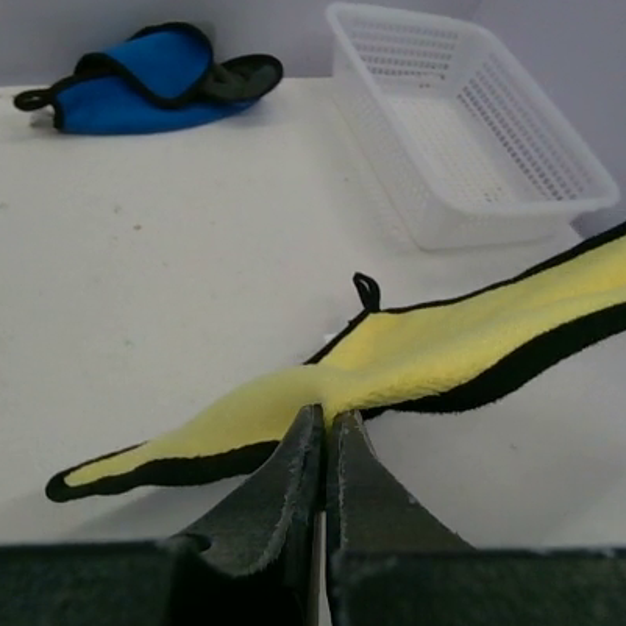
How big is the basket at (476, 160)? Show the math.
Physical size ≈ 33.1 cm
Edge pixels: (398, 10), (531, 240)
Apparent size = √((531 - 398)² + (240 - 10)²) = 266 px
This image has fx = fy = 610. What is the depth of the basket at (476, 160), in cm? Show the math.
Depth = focal length · physical size / apparent size = 610 · 33.1 / 266 = 75.9 cm
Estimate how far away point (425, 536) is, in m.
0.075
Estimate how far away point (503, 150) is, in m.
0.829
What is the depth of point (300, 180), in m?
0.665
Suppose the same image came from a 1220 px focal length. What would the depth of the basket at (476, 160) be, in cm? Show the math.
Depth = focal length · physical size / apparent size = 1220 · 33.1 / 266 = 151.8 cm
